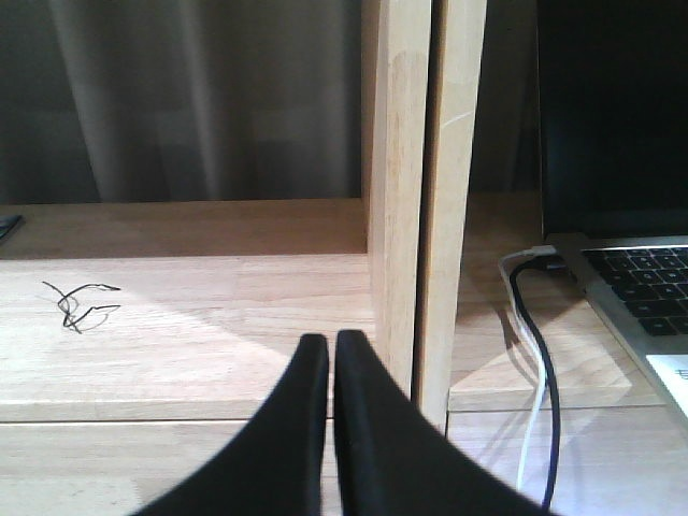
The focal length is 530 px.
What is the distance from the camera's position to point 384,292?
0.968 feet

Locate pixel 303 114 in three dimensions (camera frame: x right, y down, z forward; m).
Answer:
(-0.034, -0.143, 0.628)

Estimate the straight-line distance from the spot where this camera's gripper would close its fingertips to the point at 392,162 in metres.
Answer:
0.154

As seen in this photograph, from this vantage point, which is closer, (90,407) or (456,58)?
(456,58)

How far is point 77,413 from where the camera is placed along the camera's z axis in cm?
33.5

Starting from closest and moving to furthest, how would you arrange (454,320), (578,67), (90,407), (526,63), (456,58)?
(456,58) → (454,320) → (90,407) → (578,67) → (526,63)

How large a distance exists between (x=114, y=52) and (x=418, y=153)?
1.534 feet

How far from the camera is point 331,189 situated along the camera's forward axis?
2.172ft

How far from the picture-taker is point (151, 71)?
23.69 inches

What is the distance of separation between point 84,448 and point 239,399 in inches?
4.42

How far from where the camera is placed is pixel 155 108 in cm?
62.0

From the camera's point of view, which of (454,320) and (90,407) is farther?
(90,407)

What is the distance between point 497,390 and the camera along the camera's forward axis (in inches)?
13.14

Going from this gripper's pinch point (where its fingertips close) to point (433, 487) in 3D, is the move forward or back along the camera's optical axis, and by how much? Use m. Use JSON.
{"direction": "back", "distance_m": 0.075}

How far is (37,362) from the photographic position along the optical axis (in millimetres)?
361

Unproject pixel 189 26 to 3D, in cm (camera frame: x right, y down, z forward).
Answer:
(-15.5, -22.7, 58.0)

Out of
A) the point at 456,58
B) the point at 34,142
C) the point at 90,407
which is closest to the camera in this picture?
the point at 456,58

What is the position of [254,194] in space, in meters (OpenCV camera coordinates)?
(-0.099, -0.052, 0.668)

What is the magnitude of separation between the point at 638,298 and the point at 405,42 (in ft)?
0.919

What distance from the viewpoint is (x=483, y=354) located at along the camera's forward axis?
1.187 ft

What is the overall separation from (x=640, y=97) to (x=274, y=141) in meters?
0.380

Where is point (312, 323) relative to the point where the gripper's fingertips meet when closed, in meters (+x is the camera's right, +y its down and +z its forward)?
(-0.015, 0.034, 0.269)

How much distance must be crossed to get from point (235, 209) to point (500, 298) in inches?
11.67

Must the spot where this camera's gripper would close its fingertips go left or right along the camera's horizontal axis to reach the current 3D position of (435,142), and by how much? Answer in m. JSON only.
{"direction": "right", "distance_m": 0.050}

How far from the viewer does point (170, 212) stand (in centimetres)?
57.9

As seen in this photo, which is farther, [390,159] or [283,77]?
[283,77]

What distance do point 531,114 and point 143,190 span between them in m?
0.466
